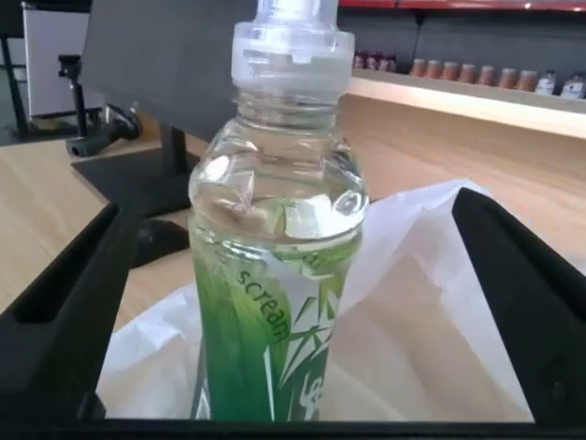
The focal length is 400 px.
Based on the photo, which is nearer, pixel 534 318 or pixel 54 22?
pixel 534 318

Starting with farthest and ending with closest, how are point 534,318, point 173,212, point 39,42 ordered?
point 39,42
point 173,212
point 534,318

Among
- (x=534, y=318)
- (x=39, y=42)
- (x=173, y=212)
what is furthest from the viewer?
(x=39, y=42)

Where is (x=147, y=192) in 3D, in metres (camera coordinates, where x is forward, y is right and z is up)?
(0.509, -0.192, 0.036)

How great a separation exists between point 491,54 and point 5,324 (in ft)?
6.66

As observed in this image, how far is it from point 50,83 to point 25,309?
1.11 metres

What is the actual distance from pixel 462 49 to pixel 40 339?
206.6cm

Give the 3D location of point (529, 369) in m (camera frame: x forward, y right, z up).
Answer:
(0.088, 0.051, -0.033)

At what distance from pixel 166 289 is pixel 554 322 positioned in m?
0.32

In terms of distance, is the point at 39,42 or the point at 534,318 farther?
the point at 39,42

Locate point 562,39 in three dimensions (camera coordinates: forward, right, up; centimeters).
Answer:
(157.6, 103.7, 69.7)

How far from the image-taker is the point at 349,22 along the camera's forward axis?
2.10 metres

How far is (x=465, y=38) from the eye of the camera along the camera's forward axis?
178.1 centimetres

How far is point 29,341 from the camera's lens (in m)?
0.07

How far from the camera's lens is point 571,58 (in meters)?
1.58

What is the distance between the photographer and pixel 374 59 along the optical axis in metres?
1.95

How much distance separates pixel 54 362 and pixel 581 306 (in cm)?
10.2

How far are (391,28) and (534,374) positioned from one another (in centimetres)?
216.6

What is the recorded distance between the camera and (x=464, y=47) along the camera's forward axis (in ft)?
5.89

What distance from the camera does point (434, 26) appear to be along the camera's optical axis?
6.054 feet

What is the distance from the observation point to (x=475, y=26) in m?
1.74

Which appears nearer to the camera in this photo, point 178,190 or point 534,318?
point 534,318

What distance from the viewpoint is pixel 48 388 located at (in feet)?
0.21
